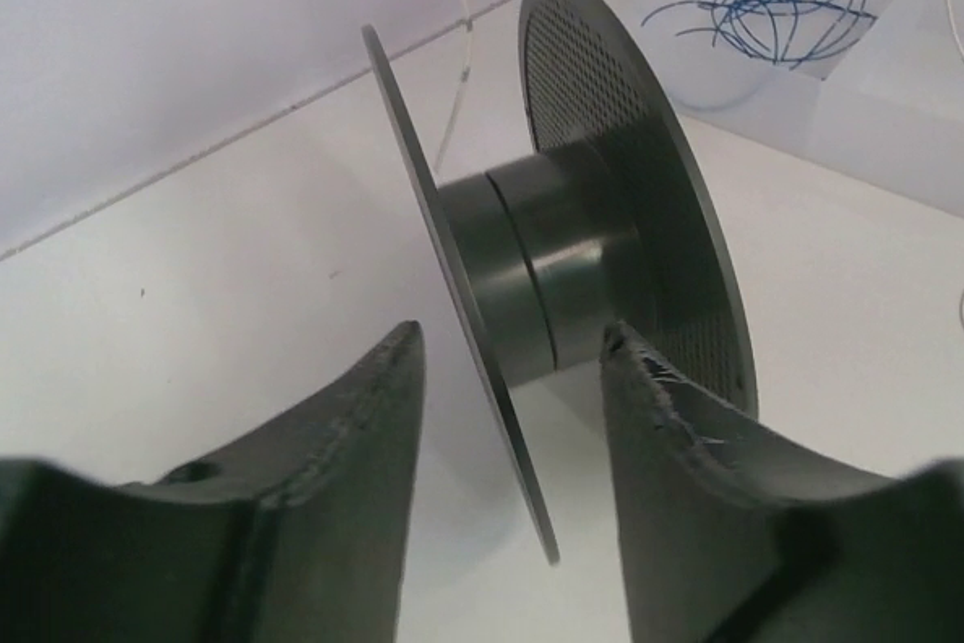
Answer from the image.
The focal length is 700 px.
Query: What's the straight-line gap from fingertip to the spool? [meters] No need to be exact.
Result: 0.07
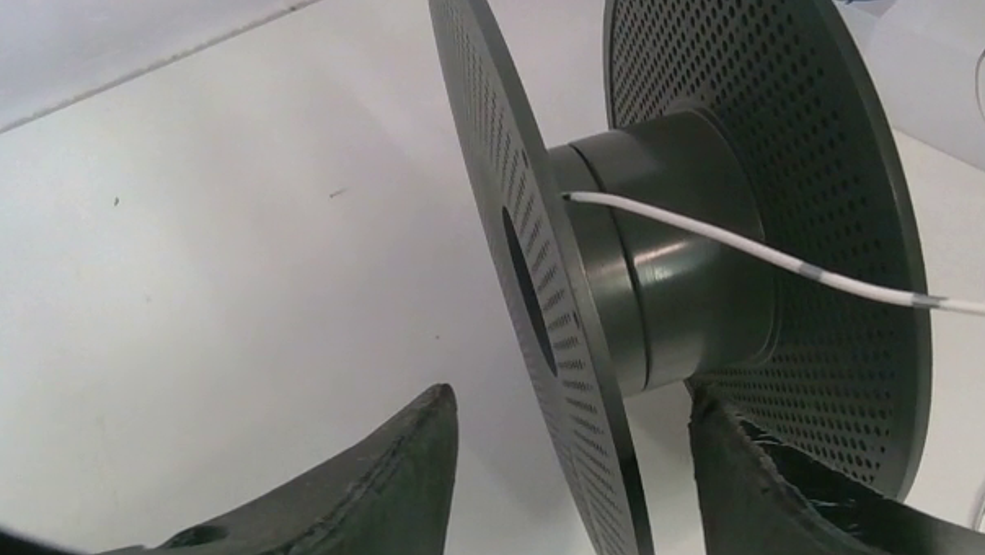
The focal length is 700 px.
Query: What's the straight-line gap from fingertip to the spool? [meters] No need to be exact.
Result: 0.08
